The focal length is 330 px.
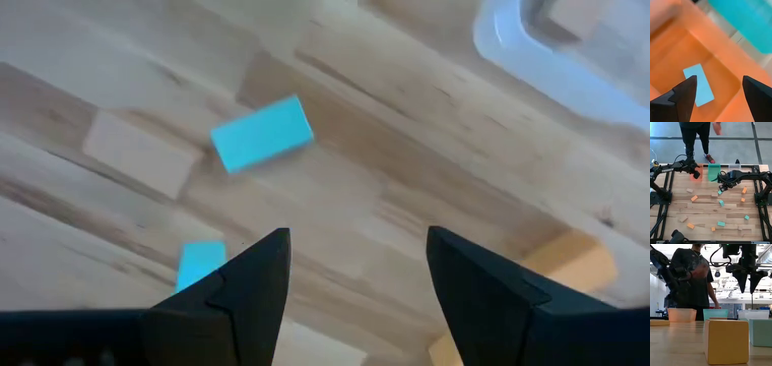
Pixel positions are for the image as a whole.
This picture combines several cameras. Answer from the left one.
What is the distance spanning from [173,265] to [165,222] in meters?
0.034

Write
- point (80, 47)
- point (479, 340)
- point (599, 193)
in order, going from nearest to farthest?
point (479, 340) → point (80, 47) → point (599, 193)

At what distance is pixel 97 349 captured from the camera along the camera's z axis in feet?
0.119

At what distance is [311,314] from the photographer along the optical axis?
0.847 ft

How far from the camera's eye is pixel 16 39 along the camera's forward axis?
0.210 m

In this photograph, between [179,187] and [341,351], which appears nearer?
[179,187]

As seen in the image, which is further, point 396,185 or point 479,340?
point 396,185

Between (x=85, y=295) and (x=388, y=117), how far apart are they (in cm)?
26.2

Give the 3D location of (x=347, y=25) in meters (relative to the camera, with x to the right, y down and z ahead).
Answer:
(0.010, -0.104, 0.216)

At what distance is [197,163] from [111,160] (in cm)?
6.0

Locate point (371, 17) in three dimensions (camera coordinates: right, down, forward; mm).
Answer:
(26, -109, 216)

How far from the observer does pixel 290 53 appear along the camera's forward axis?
218 mm

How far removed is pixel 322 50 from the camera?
219 mm

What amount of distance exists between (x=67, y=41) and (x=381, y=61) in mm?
205

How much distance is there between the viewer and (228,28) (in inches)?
8.41

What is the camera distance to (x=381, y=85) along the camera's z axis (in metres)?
0.225

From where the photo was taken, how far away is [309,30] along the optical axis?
0.216 metres
